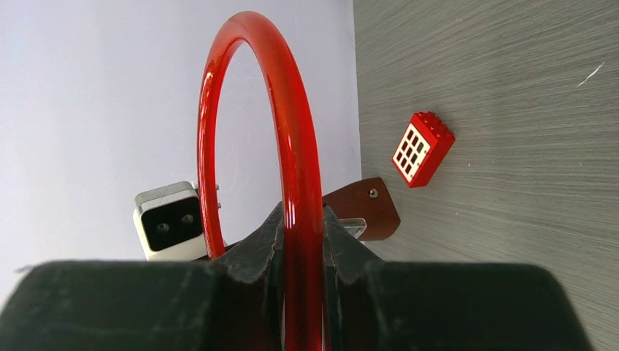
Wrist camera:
| camera depth of pixel (241, 180) | 681 mm. |
| depth reading for pixel (66, 81) | 558 mm. |
| depth to pixel (550, 180) | 322 mm. |
| closer one (pixel (301, 142), pixel (50, 53)) | Pixel (301, 142). |
